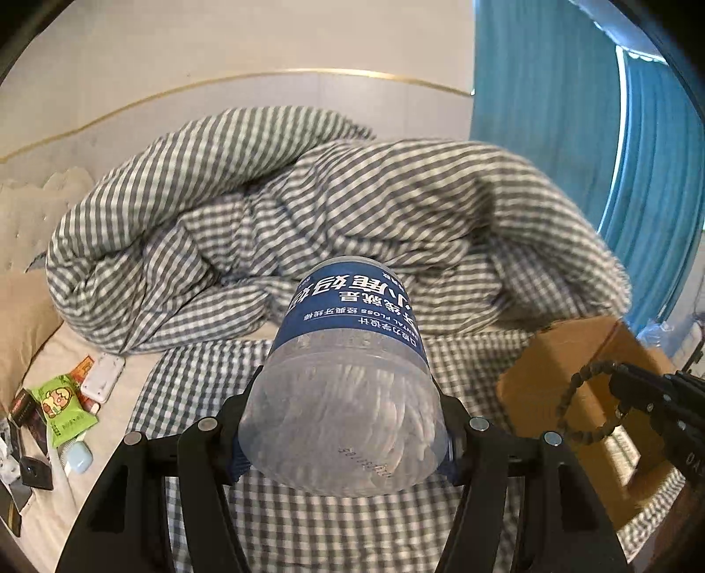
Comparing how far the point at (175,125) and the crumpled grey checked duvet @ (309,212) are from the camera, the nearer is the crumpled grey checked duvet @ (309,212).
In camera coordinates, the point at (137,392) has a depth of 34.6 centimetres.
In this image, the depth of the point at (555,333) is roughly 28.9 centimetres.
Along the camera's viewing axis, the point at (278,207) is 41.7 centimetres out.
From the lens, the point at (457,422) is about 7.5 centimetres away.
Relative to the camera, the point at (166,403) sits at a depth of 33.1 centimetres.
